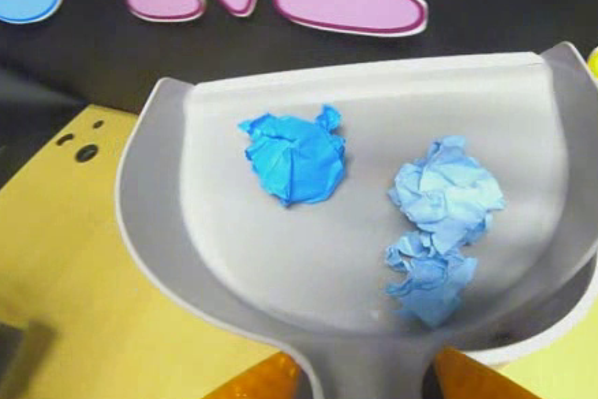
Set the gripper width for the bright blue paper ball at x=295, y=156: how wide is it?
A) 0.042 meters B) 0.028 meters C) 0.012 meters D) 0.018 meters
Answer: A) 0.042 meters
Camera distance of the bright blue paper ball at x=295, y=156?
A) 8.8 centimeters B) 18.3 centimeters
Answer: B) 18.3 centimeters
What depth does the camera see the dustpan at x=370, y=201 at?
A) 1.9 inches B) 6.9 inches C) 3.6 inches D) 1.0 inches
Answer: B) 6.9 inches
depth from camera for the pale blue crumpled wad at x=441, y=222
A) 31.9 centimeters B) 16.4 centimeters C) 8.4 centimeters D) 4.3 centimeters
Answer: B) 16.4 centimeters
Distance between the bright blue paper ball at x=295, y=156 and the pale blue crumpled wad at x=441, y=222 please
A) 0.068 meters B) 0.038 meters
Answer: A) 0.068 meters
